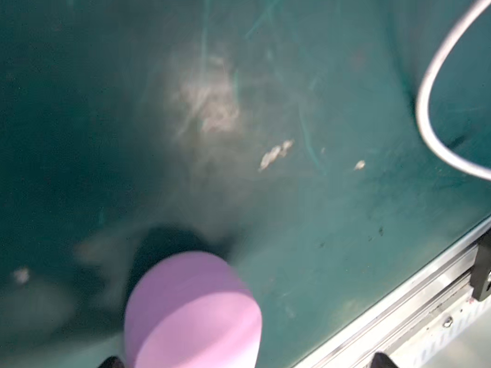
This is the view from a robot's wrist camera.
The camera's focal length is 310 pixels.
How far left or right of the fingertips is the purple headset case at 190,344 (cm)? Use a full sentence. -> Measured left/right from the fingertips, the purple headset case at 190,344 sits 1.6 centimetres to the left.
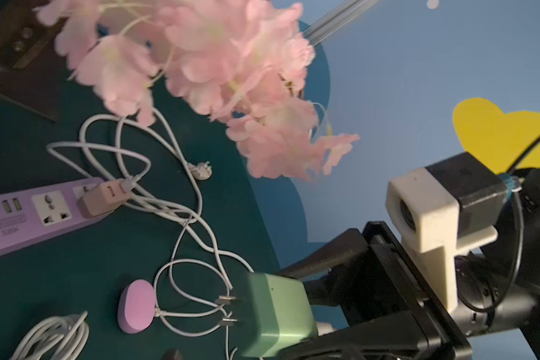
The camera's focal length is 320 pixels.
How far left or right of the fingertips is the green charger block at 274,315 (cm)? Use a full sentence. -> Measured left/right from the fingertips, the green charger block at 274,315 sits 0.7 centimetres to the right.
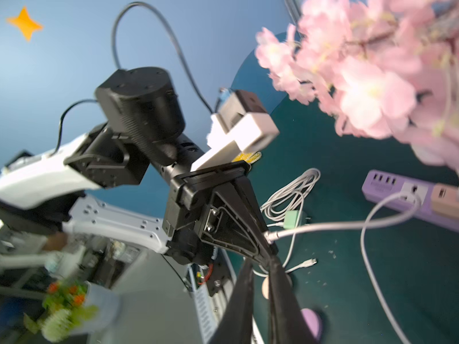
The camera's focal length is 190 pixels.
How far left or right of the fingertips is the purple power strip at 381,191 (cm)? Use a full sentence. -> Measured left/right from the fingertips, the purple power strip at 381,191 sits 22.4 centimetres to the right.
